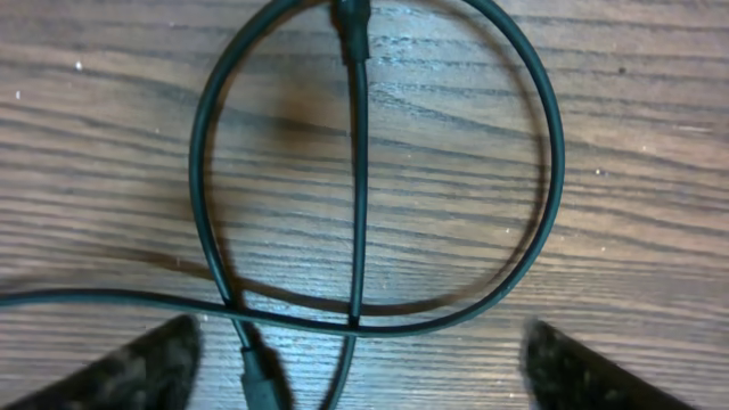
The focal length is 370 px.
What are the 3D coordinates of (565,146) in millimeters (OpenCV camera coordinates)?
(70, -21, 129)

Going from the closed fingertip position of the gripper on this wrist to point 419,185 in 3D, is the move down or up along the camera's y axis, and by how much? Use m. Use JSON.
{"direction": "up", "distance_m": 0.041}

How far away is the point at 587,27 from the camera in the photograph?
11.8cm

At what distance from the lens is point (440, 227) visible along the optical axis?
0.433ft

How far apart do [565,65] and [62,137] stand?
160 millimetres

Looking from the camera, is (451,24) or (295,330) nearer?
(451,24)

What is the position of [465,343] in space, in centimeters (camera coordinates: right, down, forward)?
(4.0, 5.5, 14.7)

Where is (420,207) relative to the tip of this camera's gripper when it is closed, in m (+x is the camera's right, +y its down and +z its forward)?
(0.020, -0.033, 0.034)

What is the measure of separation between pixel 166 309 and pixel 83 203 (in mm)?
44

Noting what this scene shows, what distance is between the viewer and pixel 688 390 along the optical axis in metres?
0.168

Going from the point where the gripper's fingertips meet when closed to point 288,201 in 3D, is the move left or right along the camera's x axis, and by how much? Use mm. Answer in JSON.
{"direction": "left", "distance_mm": 25}

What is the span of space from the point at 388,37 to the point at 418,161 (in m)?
0.040

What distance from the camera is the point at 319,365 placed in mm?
143

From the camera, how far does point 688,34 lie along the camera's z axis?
122mm

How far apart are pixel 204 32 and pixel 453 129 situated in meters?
0.082

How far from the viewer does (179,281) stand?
12.7 centimetres

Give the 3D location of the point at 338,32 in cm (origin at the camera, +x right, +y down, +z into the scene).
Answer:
(-0.8, -5.2, 11.1)

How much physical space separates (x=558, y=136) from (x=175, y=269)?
5.38 inches

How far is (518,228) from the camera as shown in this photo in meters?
0.135

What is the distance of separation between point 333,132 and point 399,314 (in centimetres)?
7.2

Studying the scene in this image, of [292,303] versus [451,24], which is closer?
[451,24]

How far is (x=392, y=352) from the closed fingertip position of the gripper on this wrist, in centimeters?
5.6

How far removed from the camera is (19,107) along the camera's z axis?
10.7 centimetres

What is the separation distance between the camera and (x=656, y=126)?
0.427 ft
